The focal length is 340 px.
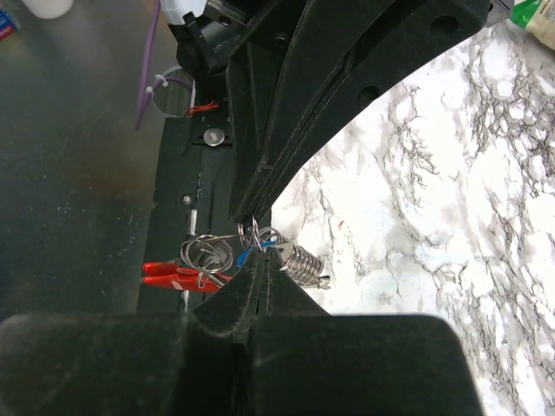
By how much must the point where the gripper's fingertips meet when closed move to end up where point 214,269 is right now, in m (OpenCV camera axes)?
(-0.027, 0.011, 0.025)

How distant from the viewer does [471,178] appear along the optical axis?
46.3 centimetres

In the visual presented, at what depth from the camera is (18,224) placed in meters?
0.460

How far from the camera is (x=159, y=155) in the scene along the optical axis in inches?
19.25

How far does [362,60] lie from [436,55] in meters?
0.024

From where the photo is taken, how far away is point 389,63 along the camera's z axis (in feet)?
0.371

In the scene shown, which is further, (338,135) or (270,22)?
(338,135)

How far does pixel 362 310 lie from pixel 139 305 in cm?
27.3

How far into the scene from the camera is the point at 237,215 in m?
0.156

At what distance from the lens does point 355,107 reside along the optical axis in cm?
12.8

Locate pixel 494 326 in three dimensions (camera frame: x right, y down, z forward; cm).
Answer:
(25.3, 13.7, 39.6)

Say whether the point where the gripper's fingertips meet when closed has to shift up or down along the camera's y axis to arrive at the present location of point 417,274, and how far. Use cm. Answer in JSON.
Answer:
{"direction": "down", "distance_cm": 6.0}

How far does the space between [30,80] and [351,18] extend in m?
0.638

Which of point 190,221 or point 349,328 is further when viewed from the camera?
point 190,221

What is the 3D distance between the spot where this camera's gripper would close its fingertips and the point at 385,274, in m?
0.312

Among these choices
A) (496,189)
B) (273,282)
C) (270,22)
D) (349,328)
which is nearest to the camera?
(349,328)

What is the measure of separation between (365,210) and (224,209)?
0.619ft

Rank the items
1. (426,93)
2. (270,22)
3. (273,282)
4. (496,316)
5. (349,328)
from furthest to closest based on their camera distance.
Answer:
(426,93), (496,316), (270,22), (273,282), (349,328)

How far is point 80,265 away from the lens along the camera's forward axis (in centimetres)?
43.7

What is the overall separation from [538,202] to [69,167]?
25.69 inches

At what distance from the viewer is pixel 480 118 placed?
497 mm

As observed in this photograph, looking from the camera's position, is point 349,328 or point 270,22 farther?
point 270,22

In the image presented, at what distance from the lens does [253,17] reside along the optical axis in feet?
0.458

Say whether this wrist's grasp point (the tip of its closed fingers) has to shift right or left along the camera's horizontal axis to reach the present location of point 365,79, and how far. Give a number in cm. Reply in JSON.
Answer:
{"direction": "right", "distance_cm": 3.6}

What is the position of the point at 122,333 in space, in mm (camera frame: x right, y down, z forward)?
(-15, 12, 33)

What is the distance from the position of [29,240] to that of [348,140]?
0.458 m

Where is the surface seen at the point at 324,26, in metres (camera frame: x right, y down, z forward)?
(0.014, -0.055, 0.102)
